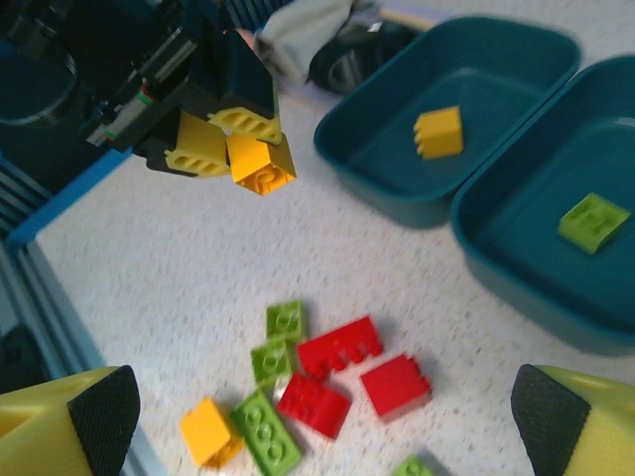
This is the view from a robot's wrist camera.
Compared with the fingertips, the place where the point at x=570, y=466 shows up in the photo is lower.
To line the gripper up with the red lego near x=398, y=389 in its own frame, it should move 2.1 inches to the right and 5.4 inches down.
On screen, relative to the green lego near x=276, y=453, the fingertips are higher.
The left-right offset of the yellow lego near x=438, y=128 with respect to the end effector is 4.5 inches to the right.
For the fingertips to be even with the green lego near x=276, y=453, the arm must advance 4.7 inches.
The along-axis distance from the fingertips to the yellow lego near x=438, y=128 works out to 12.8 inches.
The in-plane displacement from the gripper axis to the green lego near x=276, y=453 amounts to 1.3 inches to the left and 7.7 inches down.
